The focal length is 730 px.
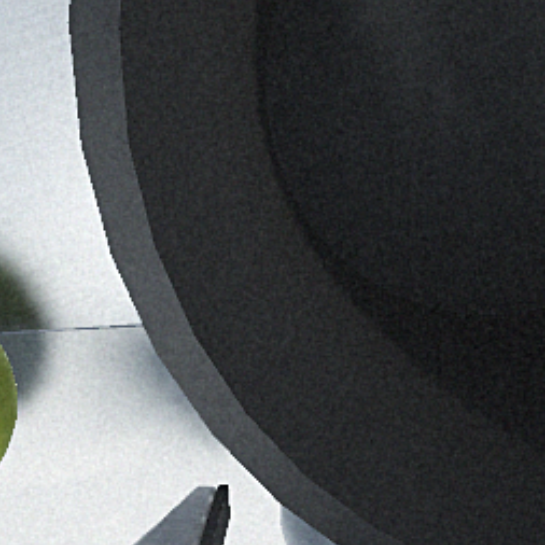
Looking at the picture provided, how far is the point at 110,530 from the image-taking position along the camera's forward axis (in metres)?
0.151

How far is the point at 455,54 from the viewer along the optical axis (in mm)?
118

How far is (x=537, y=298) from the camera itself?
126mm

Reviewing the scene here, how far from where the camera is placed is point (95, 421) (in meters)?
0.145

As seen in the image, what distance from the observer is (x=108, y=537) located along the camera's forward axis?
15.1 centimetres

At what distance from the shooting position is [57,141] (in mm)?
135

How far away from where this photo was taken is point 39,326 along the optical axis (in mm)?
143

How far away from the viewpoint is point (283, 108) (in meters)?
0.123

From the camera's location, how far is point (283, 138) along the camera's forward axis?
124 mm
